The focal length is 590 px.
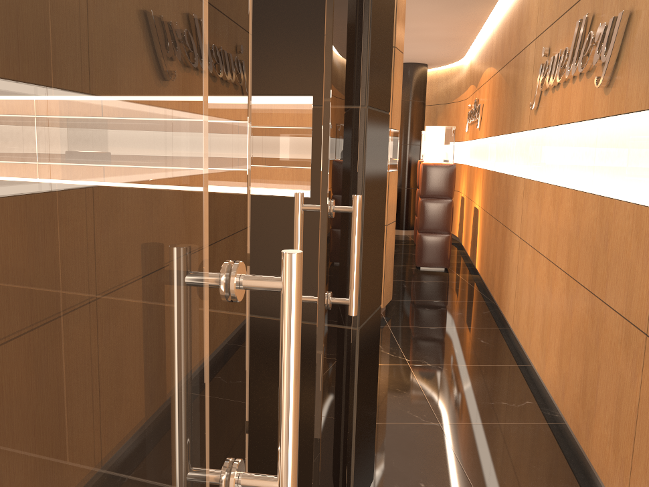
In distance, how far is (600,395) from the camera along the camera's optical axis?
293cm

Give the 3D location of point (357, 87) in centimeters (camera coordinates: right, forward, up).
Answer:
(12, 211, 56)

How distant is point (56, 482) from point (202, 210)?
0.28 meters

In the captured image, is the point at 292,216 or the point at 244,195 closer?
the point at 244,195

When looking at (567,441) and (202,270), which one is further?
(567,441)

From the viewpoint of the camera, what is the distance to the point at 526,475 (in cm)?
308

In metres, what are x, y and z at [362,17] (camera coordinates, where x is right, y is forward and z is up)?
(0.14, 2.16, 0.83)

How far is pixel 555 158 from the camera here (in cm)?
406

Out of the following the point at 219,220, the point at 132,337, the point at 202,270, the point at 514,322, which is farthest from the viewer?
the point at 514,322

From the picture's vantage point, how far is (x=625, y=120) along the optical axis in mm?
2778

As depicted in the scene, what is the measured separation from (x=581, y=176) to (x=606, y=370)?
1172 millimetres

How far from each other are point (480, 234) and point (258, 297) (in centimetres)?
582

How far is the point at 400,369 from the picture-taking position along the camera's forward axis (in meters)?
4.53

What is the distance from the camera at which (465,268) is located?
28.1 feet

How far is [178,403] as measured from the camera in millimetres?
520

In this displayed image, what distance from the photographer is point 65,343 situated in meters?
0.34

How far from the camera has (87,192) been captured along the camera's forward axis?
35cm

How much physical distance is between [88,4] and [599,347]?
3107mm

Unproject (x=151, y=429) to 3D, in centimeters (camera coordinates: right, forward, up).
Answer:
(-14, 47, -15)

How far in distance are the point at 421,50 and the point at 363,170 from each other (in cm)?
823

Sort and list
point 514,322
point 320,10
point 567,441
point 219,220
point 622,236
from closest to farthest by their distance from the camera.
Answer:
1. point 219,220
2. point 320,10
3. point 622,236
4. point 567,441
5. point 514,322

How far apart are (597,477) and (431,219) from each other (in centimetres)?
540

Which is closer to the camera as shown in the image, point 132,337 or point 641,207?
point 132,337
